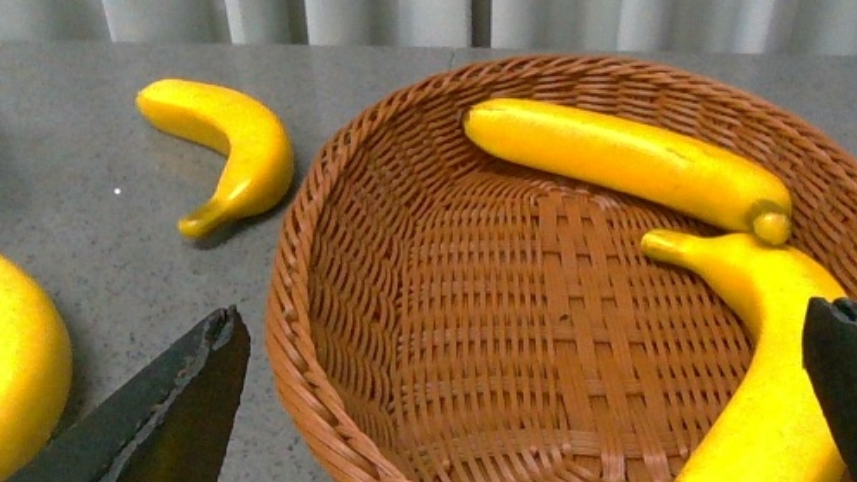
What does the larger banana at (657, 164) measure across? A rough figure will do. 38 mm
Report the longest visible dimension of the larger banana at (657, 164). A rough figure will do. 174 mm
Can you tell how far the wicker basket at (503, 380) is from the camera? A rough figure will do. 279 mm
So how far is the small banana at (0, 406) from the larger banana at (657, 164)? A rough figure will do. 305 mm
